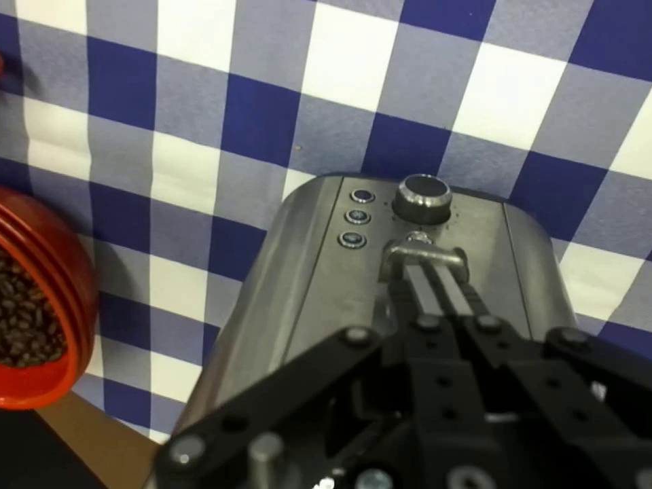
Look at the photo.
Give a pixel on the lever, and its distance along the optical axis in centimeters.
(x=424, y=255), 18.3 cm

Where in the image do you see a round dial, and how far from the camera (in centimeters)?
(x=422, y=200), 21.8 cm

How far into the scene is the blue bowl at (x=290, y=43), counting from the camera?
The camera can't see the blue bowl from here.

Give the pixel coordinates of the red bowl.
(x=58, y=245)

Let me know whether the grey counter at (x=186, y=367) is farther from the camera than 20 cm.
I don't see a grey counter.

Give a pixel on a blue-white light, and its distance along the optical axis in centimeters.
No blue-white light in view, so I can't say.

